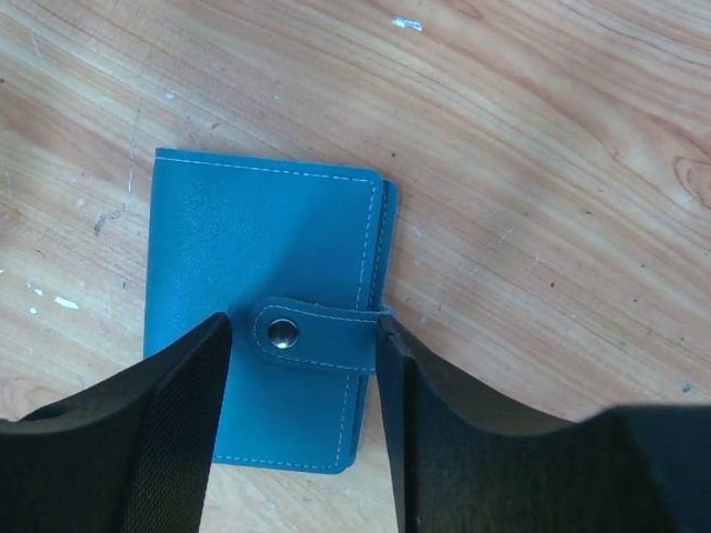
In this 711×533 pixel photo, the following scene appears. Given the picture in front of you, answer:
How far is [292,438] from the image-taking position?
16.1 cm

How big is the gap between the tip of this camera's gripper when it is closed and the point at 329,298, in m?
0.012

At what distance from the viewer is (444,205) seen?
0.539ft

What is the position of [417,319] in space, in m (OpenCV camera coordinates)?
(0.022, 0.019, 0.172)

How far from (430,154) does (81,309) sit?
13.6 cm

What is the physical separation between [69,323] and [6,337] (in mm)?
26

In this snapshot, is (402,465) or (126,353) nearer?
(402,465)

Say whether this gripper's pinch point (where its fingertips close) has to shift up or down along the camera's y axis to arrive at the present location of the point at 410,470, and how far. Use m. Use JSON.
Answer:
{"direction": "down", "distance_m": 0.019}

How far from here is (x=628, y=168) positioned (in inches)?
6.43

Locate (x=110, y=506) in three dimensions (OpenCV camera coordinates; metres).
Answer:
(-0.033, 0.033, 0.062)

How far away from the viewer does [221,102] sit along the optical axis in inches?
6.12

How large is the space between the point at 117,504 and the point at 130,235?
11.8 centimetres

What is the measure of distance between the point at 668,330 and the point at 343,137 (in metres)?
0.132

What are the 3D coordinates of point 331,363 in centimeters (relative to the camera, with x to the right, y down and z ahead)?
(-0.8, 3.1, 15.1)

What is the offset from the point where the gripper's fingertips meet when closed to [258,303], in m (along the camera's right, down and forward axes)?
(-0.014, -0.007, 0.001)

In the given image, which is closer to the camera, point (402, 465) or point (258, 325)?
point (402, 465)

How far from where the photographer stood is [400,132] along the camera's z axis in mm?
159

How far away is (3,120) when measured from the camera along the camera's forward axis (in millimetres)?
154

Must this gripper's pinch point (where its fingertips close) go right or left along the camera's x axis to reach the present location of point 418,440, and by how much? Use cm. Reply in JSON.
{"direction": "right", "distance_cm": 2.7}

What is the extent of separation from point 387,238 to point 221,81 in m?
0.075

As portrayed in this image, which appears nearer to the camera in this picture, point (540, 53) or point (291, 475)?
point (540, 53)

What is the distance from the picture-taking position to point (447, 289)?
0.170 m

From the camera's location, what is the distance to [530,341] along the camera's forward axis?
174mm

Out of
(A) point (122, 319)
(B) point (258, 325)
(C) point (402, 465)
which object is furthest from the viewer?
(A) point (122, 319)

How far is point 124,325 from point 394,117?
12.1cm

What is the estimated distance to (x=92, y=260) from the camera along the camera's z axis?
164 millimetres

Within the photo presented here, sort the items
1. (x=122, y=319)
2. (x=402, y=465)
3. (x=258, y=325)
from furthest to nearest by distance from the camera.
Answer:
(x=122, y=319) > (x=258, y=325) > (x=402, y=465)
